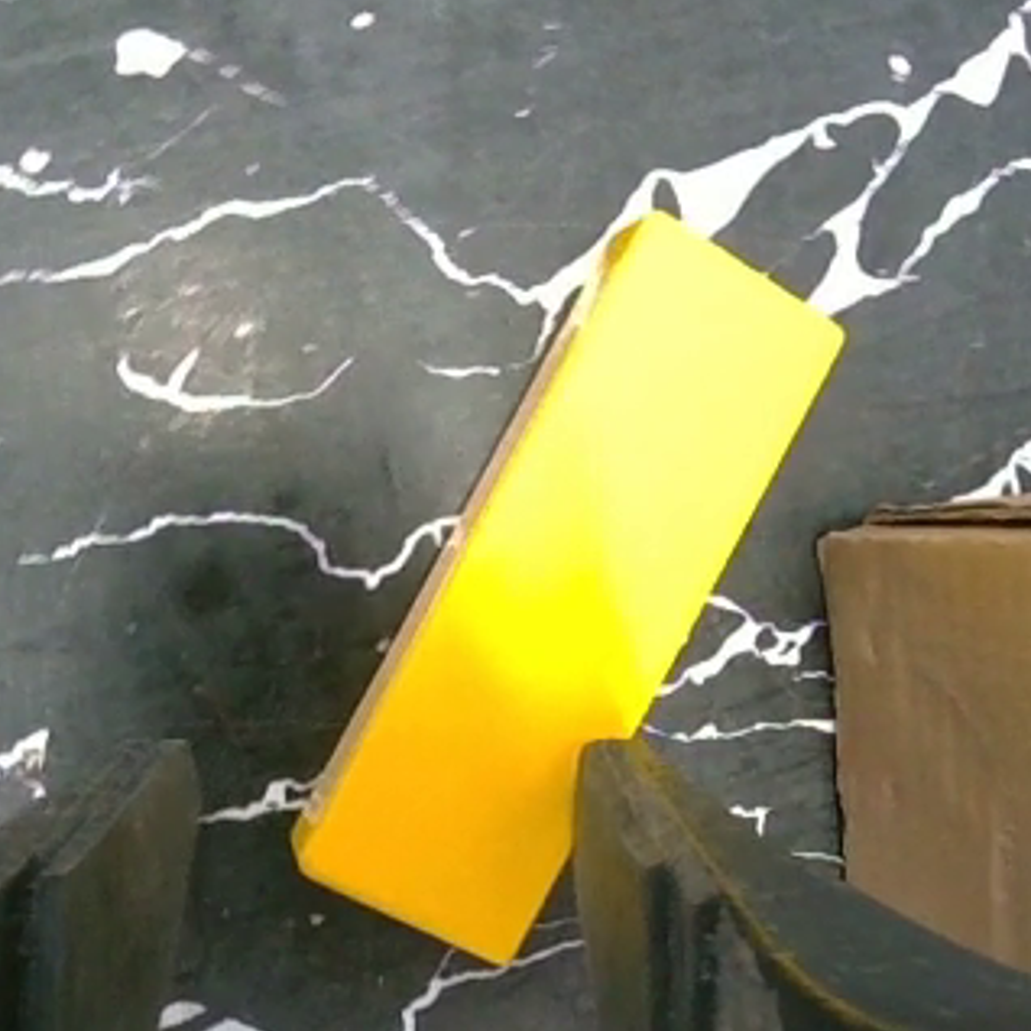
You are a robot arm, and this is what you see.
Tell me the move, in the camera's own directions (left/right, up/down, forward/back), that brings the yellow block at pixel <653, 429> to where the thin brown corrugated-cardboard paper box at pixel <1013, 640> is. Answer: right 3.8 centimeters; down 2.3 centimeters; back 0.5 centimeters
Would you say the yellow block at pixel <653, 429> is wider than 6.6 centimeters? Answer: nope
